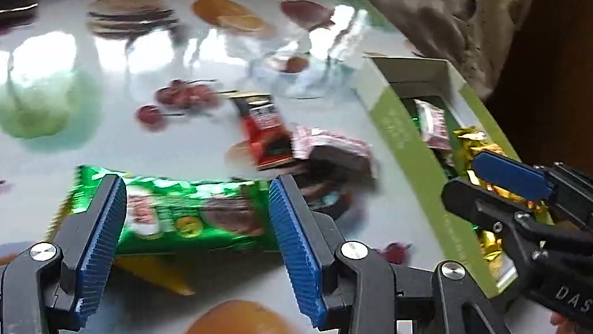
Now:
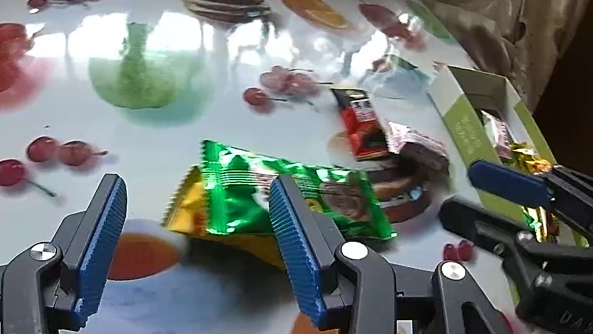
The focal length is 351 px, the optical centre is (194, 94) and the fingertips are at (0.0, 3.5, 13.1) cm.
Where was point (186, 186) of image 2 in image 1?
[65, 209]
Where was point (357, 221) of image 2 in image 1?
[246, 236]
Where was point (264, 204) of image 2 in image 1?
[134, 226]
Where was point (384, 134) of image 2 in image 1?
[290, 139]
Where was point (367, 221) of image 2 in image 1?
[260, 234]
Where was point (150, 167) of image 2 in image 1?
[41, 192]
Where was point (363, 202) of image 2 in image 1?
[255, 215]
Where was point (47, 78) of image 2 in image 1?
out of view
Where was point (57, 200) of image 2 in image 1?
out of view
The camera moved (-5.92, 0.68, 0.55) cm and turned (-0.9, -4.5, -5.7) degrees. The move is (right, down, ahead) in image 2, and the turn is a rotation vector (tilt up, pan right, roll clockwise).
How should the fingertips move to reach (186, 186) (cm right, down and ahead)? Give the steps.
Same point in image 1: (65, 209)
Lens distortion: too large to triangulate
Estimated depth ≈ 18.1 cm
Right of the camera = (x − centre x) × depth / focal length = (186 − 194) × 18.1 / 351 = -0.4 cm
Down from the camera = (y − centre y) × depth / focal length = (186 − 94) × 18.1 / 351 = 4.7 cm
From the fingertips = (right, down, depth) − fingertips = (-0.4, 4.7, 18.1) − (0.0, 3.5, 13.1) = (-0.4, 1.2, 5.0) cm
Would the fingertips close on that exact spot? no
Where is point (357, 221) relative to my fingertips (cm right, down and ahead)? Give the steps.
Same point in image 1: (246, 236)
Lens distortion: too large to triangulate
Estimated depth ≈ 18.0 cm
Right of the camera ≈ 9.5 cm
Down from the camera ≈ 7.4 cm
From the fingertips = (right, down, depth) − fingertips = (9.5, 7.4, 18.0) − (0.0, 3.5, 13.1) = (9.5, 3.9, 4.9) cm
Would the fingertips close on that exact spot? no
